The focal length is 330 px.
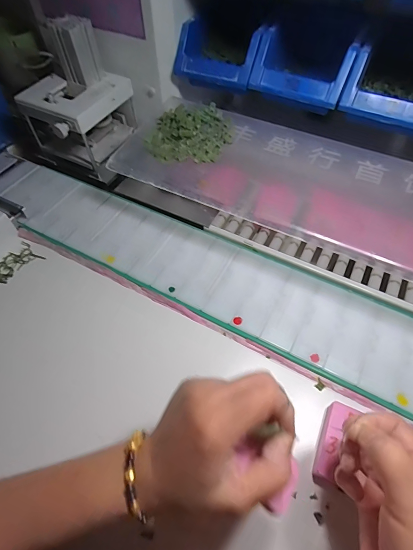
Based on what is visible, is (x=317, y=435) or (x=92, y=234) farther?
(x=92, y=234)

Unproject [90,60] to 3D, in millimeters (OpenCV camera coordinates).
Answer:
(-177, -326, 496)

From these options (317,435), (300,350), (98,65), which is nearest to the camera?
(317,435)

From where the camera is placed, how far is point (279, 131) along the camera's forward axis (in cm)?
45.0

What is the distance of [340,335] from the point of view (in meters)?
0.382

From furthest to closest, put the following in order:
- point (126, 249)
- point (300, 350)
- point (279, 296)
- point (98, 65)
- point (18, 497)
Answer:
point (98, 65) > point (126, 249) > point (279, 296) > point (300, 350) > point (18, 497)

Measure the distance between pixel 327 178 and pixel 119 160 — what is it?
26.9cm

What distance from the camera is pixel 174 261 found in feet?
1.460

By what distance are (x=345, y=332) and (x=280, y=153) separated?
9.40 inches

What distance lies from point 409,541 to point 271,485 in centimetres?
7.7

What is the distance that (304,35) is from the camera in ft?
1.509

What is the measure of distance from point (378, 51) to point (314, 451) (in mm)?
507

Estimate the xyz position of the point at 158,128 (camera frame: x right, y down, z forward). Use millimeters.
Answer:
(-66, -201, 449)

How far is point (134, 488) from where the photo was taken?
0.220 metres

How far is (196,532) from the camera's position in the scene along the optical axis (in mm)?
288

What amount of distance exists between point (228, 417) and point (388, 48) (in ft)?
1.673

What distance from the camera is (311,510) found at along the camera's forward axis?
29.6 centimetres

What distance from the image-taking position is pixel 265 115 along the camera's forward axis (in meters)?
0.657

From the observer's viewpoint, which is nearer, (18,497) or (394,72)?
(18,497)

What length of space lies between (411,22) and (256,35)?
19.5 centimetres

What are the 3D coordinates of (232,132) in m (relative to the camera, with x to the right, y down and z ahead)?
(0.036, -0.193, 0.442)

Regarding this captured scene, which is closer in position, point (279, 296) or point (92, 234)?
point (279, 296)

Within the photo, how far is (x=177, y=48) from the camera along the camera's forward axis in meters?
0.488
